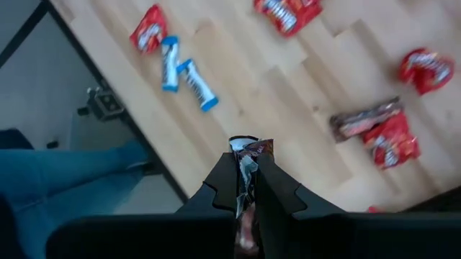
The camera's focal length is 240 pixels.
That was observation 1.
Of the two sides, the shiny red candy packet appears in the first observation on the right.
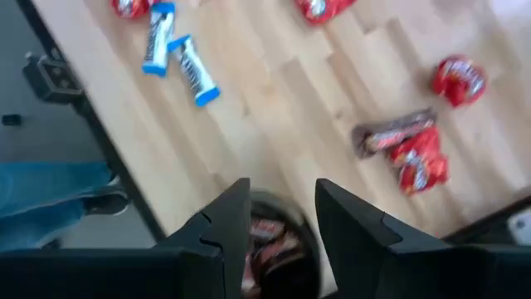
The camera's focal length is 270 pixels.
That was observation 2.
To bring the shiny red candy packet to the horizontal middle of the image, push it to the left.
